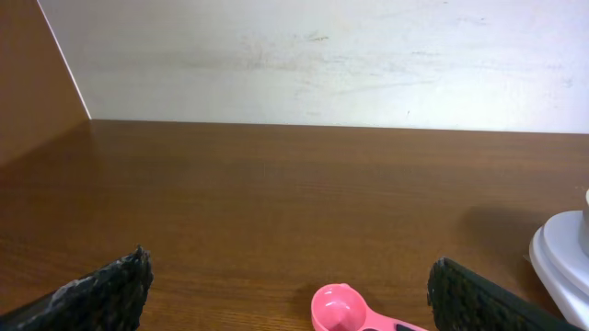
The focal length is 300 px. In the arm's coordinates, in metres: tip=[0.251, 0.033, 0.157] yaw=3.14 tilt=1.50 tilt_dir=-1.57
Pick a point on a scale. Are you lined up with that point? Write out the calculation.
Scale: at (559, 245)
Where the gripper would land, going straight down: below the image
Gap right in the image ≈ 0.243 m
Gap up in the image ≈ 0.136 m
Image right, in the arm's axes = (cos(yaw), sin(yaw)) = (cos(3.14), sin(3.14)) = (-1.000, 0.002)
Image up, in the arm's axes = (-sin(yaw), cos(yaw)) = (-0.002, -1.000)
Move = gap right × image right + gap up × image up = 0.243 × (-1.000, 0.002) + 0.136 × (-0.002, -1.000) = (-0.243, -0.136) m
Goal = tip + move = (0.251, 0.033) + (-0.243, -0.136) = (0.008, -0.103) m
Length of the move = √((-0.243)² + (-0.136)²) = 0.278 m
Lined up (within 0.02 m)? 0.278 ≥ 0.02, so no
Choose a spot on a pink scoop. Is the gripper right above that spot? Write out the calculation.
Pink scoop: at (342, 313)
Where the gripper would land, going straight down: below the image
Gap right in the image ≈ 0.037 m
Gap up in the image ≈ 0.091 m
Image right, in the arm's axes = (cos(yaw), sin(yaw)) = (cos(3.14), sin(3.14)) = (-1.000, 0.002)
Image up, in the arm's axes = (-sin(yaw), cos(yaw)) = (-0.002, -1.000)
Move = gap right × image right + gap up × image up = 0.037 × (-1.000, 0.002) + 0.091 × (-0.002, -1.000) = (-0.037, -0.091) m
Goal = tip + move = (0.251, 0.033) + (-0.037, -0.091) = (0.214, -0.058) m
Length of the move = √((-0.037)² + (-0.091)²) = 0.098 m
Lined up (within 0.02 m)? 0.098 ≥ 0.02, so no
